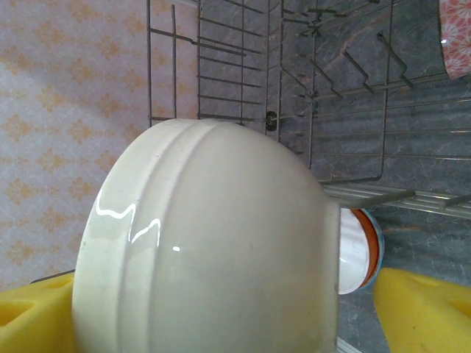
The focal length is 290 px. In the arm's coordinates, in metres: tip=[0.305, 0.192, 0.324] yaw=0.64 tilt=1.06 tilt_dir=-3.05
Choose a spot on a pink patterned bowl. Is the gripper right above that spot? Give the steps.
Pink patterned bowl: pixel (456, 37)
Spot straight below the gripper: right of the image
Offset right in the image ~ -0.001 m
Offset up in the image ~ 0.131 m
Image right, in the arm's axes = (cos(yaw), sin(yaw)) = (cos(0.64), sin(0.64)) = (0.802, 0.597)
Image up, in the arm's axes = (-sin(yaw), cos(yaw)) = (-0.597, 0.802)
Move = offset right * image right + offset up * image up = -0.001 * (0.802, 0.597) + 0.131 * (-0.597, 0.802) = (-0.079, 0.104) m
Goal = tip + move = (0.305, 0.192) + (-0.079, 0.104) = (0.226, 0.296) m
Length of the move = sqrt((-0.079)**2 + 0.104**2) = 0.131 m
Lined up (within 0.02 m)? 0.131 >= 0.02, so no
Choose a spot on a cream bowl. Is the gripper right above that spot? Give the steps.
Cream bowl: pixel (213, 250)
Spot straight below the gripper: right of the image
Offset right in the image ~ 0.018 m (measured in the arm's xy plane; from this camera angle, the point appears left of the landing spot)
Offset up in the image ~ 0.017 m
Image right, in the arm's axes = (cos(yaw), sin(yaw)) = (cos(0.64), sin(0.64)) = (0.802, 0.597)
Image up, in the arm's axes = (-sin(yaw), cos(yaw)) = (-0.597, 0.802)
Move = offset right * image right + offset up * image up = 0.018 * (0.802, 0.597) + 0.017 * (-0.597, 0.802) = (0.004, 0.024) m
Goal = tip + move = (0.305, 0.192) + (0.004, 0.024) = (0.309, 0.216) m
Length of the move = sqrt(0.004**2 + 0.024**2) = 0.024 m
Lined up (within 0.02 m)? 0.024 >= 0.02, so no
